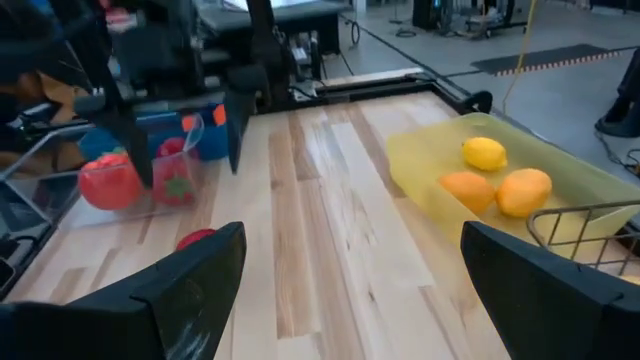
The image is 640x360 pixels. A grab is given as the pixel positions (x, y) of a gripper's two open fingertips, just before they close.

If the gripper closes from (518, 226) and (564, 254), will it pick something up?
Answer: Yes

